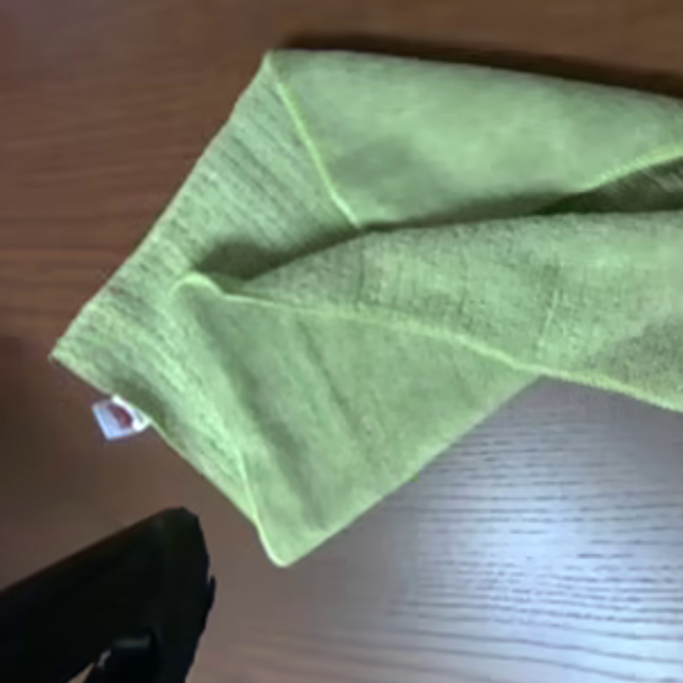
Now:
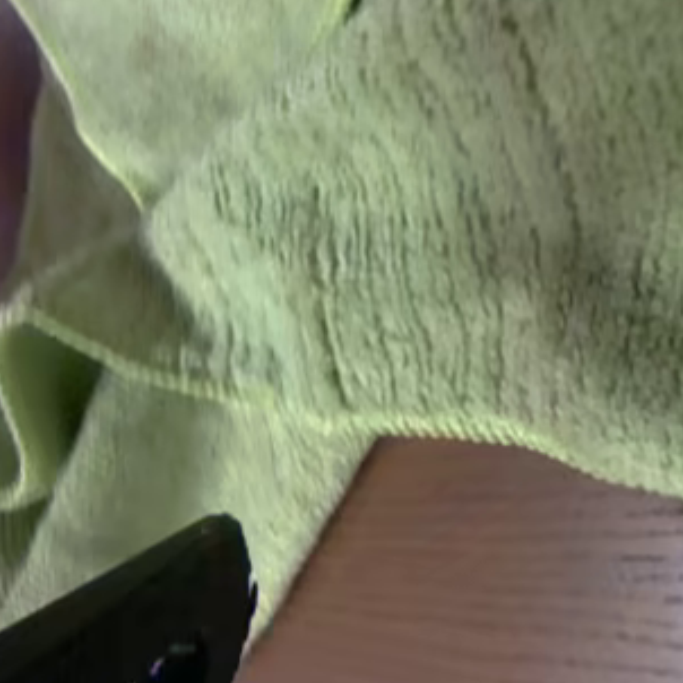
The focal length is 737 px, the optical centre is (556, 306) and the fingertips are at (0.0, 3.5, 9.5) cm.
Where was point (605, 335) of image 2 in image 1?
[680, 350]
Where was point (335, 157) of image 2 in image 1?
[585, 257]
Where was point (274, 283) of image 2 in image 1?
[523, 298]
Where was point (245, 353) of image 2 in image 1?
[469, 321]
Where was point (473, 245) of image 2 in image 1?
[630, 306]
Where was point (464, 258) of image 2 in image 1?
[624, 310]
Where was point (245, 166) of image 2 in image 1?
[529, 244]
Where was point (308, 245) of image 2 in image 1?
[550, 288]
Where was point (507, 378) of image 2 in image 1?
[618, 361]
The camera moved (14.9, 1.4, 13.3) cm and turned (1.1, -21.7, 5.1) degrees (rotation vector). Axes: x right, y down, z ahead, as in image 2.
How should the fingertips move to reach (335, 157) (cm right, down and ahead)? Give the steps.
Same point in image 1: (585, 257)
Lens distortion: small
With the camera's turn undone = (585, 257) rotated by (-1.1, 21.7, -5.1) degrees = (878, 252)
Shift in x = 878 - 335 = 543 px
Pixels from centre = 878 - 556 = 322 px
Depth = (focal length * move right - pixels from centre * move ahead) / shift = (737 * 14.9 - 322 * 13.3) / 543 = (10981.3 - 4282.6) / 543 = 6698.7 / 543 = 12.3 cm
Right of the camera = (x - centre x) * depth / focal length = (335 - 556) * 12.3 / 737 = -3.7 cm
Down from the camera = (y - centre y) * depth / focal length = (157 - 306) * 12.3 / 737 = -2.5 cm
From the fingertips = (right, down, depth) - fingertips = (-3.7, -2.5, 12.3) - (0.0, 3.5, 9.5) = (-3.7, -6.0, 2.8) cm
Between the fingers? no
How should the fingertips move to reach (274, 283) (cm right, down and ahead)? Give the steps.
Same point in image 1: (523, 298)
Lens distortion: small
With the camera's turn undone = (523, 298) rotated by (-1.1, 21.7, -5.1) degrees = (811, 302)
Shift in x = 811 - 274 = 537 px
Pixels from centre = 811 - 556 = 255 px
Depth = (focal length * move right - pixels from centre * move ahead) / shift = (737 * 14.9 - 255 * 13.3) / 537 = (10981.3 - 3391.5) / 537 = 7589.8 / 537 = 14.1 cm
Right of the camera = (x - centre x) * depth / focal length = (274 - 556) * 14.1 / 737 = -5.4 cm
Down from the camera = (y - centre y) * depth / focal length = (283 - 306) * 14.1 / 737 = -0.4 cm
From the fingertips = (right, down, depth) - fingertips = (-5.4, -0.4, 14.1) - (0.0, 3.5, 9.5) = (-5.4, -3.9, 4.6) cm
Between the fingers? no
